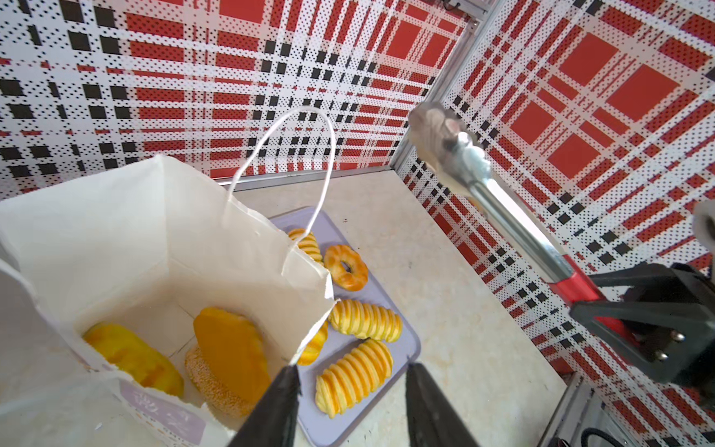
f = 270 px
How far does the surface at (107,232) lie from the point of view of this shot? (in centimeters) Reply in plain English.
Looking through the camera, the surface at (107,232) is about 25.1 cm away.
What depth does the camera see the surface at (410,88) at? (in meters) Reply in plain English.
Along the camera's viewing axis, the surface at (410,88) is 0.764 m out.
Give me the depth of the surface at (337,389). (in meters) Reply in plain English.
The surface at (337,389) appears at a camera distance of 0.402 m.
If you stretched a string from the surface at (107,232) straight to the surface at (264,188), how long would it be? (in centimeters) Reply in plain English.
As the crow flies, the surface at (107,232) to the surface at (264,188) is 40.4 cm.
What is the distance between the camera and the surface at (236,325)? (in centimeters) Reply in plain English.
The camera is separated from the surface at (236,325) by 33.5 cm.
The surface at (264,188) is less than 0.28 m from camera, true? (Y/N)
N.
